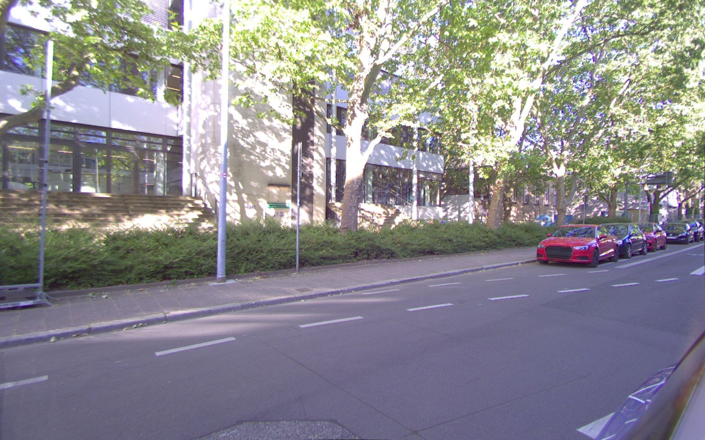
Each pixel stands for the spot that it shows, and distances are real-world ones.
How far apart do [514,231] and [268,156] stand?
482 inches

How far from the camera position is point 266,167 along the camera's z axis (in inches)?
694

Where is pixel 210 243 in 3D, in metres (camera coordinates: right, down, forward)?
(-3.26, 0.63, 8.65)

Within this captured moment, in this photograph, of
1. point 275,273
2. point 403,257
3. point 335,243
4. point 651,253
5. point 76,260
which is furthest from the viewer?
point 651,253

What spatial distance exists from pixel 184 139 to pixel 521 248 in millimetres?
16061

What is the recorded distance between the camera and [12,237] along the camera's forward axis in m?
6.69

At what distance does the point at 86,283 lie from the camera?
6.72 metres

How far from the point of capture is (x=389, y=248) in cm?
1173

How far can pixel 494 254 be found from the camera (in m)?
14.3

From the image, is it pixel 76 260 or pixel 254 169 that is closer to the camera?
pixel 76 260

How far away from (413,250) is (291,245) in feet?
15.7

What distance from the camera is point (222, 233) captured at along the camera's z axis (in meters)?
9.62

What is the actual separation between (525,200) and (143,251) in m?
52.5

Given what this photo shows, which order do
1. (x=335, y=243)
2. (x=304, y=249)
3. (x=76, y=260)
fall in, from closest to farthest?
(x=76, y=260), (x=304, y=249), (x=335, y=243)

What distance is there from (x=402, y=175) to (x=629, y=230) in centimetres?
2232

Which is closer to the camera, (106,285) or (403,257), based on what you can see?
(106,285)

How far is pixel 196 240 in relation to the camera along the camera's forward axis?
8.73 meters

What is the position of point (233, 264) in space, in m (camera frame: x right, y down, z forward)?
(-2.73, 1.11, 8.69)

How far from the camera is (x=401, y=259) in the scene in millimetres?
11956

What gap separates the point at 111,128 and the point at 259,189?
793 cm

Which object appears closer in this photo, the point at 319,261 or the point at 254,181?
the point at 319,261

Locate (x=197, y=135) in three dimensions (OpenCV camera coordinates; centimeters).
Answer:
(-697, -360, 1689)

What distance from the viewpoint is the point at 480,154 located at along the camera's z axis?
15015 millimetres
